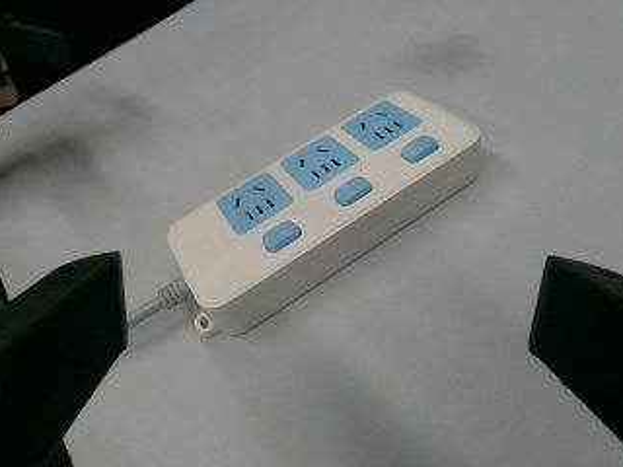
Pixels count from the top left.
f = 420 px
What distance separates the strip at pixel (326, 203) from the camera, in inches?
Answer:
About 8.4 in from the camera.
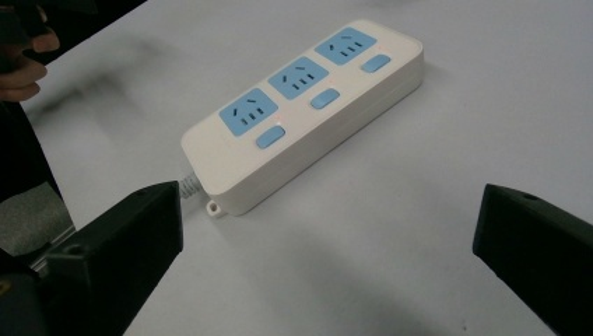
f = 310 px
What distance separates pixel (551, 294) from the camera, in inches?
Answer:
About 2.5 in from the camera.
